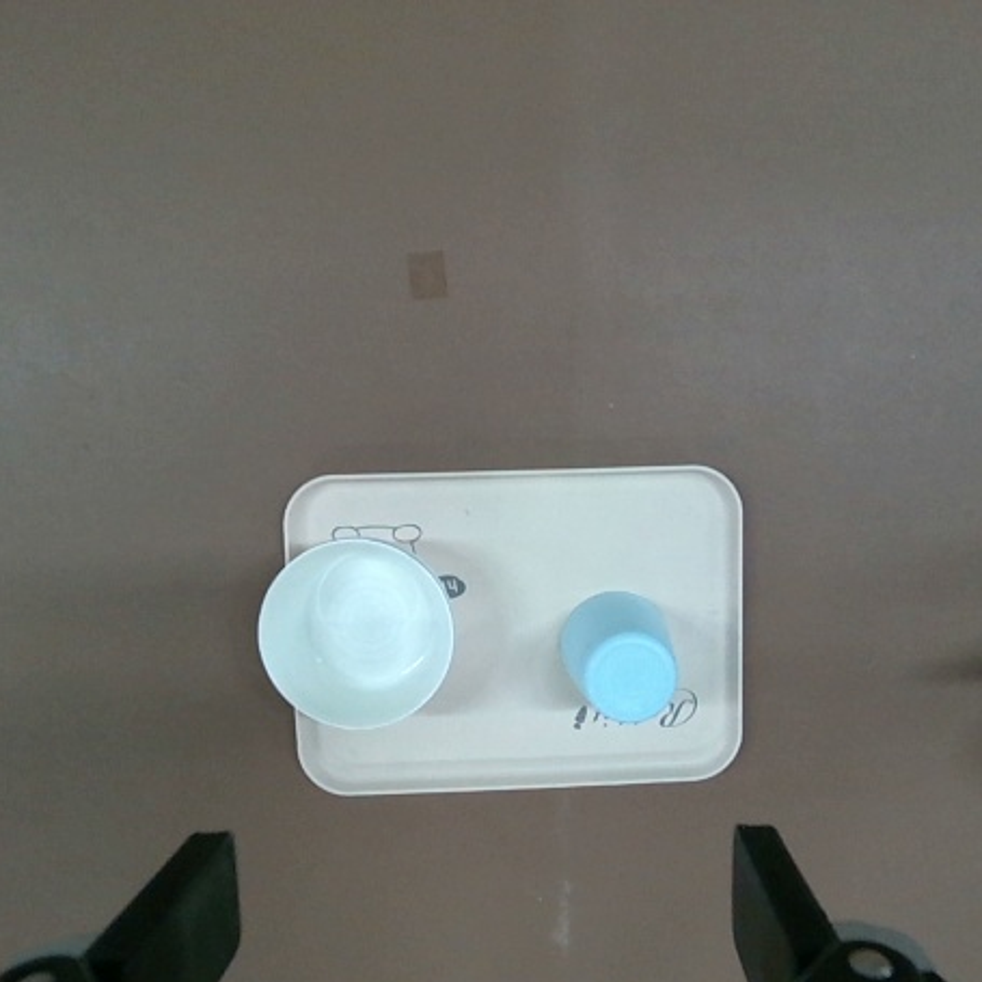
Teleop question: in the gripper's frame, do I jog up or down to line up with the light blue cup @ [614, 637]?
down
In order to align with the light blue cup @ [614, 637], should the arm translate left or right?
right
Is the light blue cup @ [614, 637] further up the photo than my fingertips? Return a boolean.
true
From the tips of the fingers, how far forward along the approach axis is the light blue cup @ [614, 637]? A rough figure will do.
about 32 cm
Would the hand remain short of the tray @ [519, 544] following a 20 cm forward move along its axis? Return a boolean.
true
